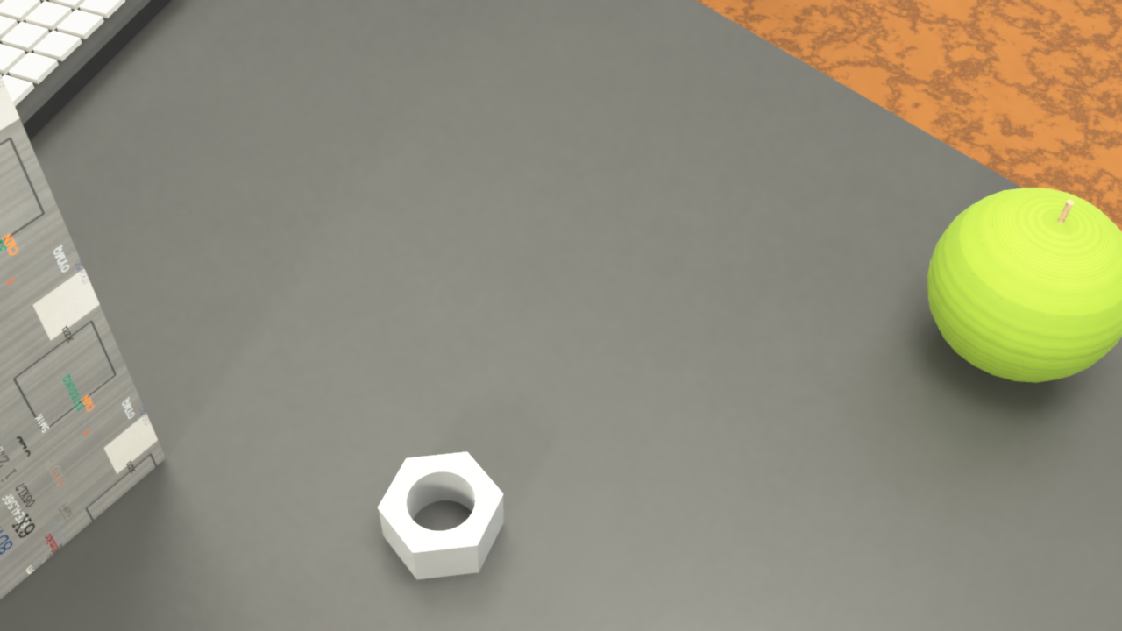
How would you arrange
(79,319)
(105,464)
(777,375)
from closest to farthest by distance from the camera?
(79,319) < (105,464) < (777,375)

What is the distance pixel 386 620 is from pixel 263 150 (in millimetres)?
254

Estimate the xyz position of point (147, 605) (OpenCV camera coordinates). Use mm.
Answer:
(-145, 102, 414)

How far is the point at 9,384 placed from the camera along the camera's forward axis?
367mm

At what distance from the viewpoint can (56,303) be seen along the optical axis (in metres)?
0.366

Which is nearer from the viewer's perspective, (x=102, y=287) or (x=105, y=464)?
(x=105, y=464)

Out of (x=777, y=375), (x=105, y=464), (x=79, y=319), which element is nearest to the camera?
(x=79, y=319)

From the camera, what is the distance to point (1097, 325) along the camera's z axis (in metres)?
0.438

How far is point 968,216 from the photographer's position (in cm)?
46.3

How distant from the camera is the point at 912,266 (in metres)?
0.525

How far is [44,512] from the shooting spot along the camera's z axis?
40.9 cm

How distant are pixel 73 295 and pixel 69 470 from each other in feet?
0.242

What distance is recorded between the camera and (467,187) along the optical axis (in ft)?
1.810

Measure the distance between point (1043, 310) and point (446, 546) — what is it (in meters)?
0.234

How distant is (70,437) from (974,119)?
1806mm

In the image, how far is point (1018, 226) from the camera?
44.5cm

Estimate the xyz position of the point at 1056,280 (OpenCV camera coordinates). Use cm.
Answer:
(18.2, -1.3, 43.3)

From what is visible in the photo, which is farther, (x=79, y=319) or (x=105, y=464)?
(x=105, y=464)

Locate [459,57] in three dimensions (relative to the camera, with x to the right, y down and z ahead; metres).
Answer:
(-0.053, -0.134, 0.614)

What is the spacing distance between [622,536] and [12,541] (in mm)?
213

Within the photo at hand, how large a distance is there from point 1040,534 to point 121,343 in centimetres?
37.1

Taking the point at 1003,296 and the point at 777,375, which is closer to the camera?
the point at 1003,296

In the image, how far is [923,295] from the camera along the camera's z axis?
515 millimetres
